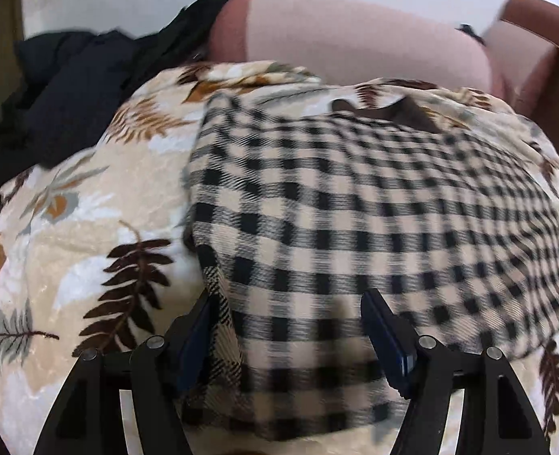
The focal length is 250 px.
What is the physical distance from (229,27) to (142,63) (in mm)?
198

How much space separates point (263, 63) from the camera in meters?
0.414

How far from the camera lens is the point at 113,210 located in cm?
20.2

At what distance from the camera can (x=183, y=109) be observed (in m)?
0.333

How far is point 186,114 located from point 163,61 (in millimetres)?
186

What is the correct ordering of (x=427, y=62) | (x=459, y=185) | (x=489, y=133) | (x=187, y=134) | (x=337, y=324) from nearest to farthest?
1. (x=337, y=324)
2. (x=459, y=185)
3. (x=187, y=134)
4. (x=489, y=133)
5. (x=427, y=62)

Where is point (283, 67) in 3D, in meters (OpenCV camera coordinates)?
(0.005, -0.318, 0.422)

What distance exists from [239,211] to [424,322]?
13.3cm

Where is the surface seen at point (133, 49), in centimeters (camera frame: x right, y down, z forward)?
(-27.4, -32.4, 30.7)

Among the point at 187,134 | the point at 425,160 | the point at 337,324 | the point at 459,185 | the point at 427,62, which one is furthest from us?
the point at 427,62

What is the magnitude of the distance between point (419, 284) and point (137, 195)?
257 millimetres

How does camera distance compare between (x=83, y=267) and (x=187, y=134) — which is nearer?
(x=83, y=267)

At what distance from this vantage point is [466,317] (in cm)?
11.8

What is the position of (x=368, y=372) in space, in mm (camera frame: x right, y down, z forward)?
(47, 78, 111)

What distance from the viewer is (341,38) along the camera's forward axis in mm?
397

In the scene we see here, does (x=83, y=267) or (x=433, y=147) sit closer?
(x=83, y=267)

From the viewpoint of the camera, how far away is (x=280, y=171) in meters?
0.168

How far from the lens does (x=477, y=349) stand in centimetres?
10.1

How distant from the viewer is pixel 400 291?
145mm

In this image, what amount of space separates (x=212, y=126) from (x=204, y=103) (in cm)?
21.1

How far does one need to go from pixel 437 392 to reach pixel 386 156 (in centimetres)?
20.7

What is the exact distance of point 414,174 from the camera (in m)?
0.195

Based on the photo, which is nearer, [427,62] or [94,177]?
[94,177]
